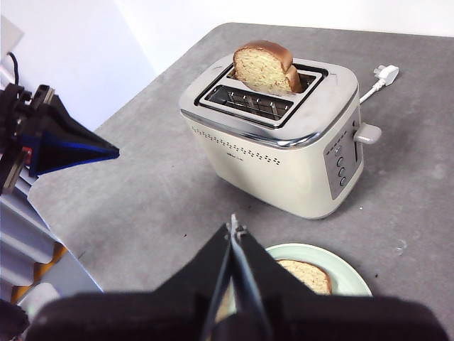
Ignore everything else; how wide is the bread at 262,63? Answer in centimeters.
6.7
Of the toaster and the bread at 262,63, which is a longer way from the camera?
bread
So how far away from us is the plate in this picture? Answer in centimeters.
41.4
